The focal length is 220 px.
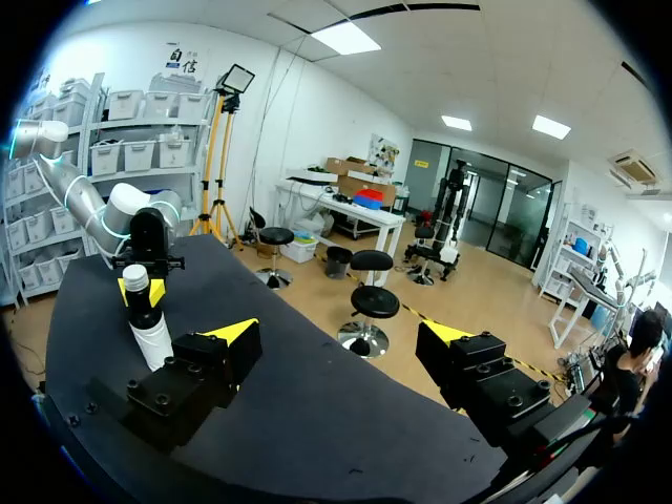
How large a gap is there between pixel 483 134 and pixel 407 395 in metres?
4.680

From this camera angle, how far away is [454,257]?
269.7cm

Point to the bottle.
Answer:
(146, 326)

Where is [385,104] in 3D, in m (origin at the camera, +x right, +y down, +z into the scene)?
(0.833, -2.715, 3.457)

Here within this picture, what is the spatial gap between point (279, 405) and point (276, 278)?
178.6cm

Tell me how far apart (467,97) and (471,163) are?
2.281 metres

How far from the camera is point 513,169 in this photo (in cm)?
340.8

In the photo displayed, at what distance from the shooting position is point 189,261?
58.8 cm

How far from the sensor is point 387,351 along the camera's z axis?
139.1cm

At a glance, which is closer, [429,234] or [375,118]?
[429,234]

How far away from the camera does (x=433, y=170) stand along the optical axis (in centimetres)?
466.1

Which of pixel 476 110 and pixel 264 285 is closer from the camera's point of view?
pixel 264 285

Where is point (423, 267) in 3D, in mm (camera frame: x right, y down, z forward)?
(970, 212, 2486)

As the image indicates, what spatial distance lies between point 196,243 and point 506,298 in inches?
128.15

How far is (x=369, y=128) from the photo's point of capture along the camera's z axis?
11.490ft

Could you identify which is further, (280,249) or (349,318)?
(280,249)

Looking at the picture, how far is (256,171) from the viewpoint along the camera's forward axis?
7.811 feet

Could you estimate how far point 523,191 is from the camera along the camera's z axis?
3.384 m
